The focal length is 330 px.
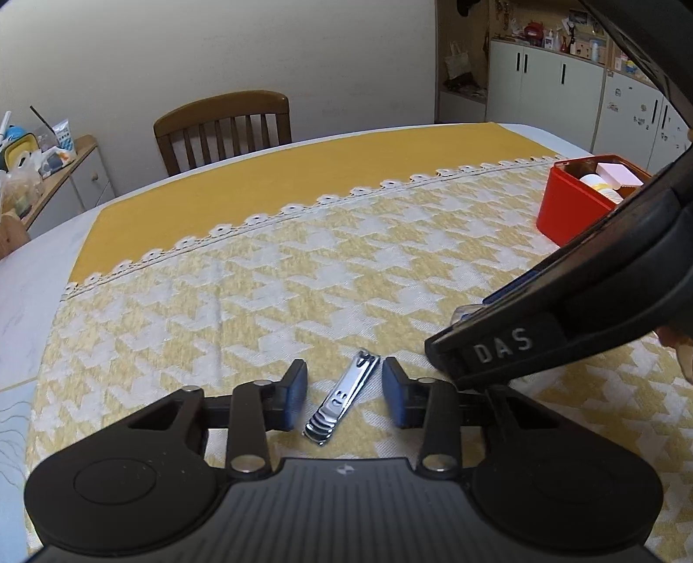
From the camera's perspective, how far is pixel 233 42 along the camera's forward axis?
780mm

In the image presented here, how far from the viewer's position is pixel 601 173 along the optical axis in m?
0.240

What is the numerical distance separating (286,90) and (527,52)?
1.870m

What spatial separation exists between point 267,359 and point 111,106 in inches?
41.72

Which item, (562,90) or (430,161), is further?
(562,90)

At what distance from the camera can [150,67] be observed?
709mm

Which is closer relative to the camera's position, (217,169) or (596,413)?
(596,413)

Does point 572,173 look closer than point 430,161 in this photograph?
Yes

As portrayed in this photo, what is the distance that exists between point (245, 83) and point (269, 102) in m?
0.201

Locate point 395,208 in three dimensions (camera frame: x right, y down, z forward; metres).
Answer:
(0.045, -0.066, 0.292)

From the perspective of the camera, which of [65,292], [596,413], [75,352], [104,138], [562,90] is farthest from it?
[562,90]

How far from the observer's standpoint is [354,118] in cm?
112.2

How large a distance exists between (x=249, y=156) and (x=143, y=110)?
713 millimetres

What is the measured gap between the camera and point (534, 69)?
5.335ft

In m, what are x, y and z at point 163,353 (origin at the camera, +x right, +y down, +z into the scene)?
(-0.118, 0.046, 0.183)

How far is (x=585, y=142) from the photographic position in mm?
1539

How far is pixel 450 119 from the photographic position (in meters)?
2.670

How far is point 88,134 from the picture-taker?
0.723 meters

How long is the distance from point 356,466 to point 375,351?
0.124m

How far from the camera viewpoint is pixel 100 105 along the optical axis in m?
0.692

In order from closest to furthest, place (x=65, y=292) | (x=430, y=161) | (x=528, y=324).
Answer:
(x=528, y=324)
(x=65, y=292)
(x=430, y=161)

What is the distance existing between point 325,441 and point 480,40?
9.996ft

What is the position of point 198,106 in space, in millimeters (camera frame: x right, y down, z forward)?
(-444, -533, 814)
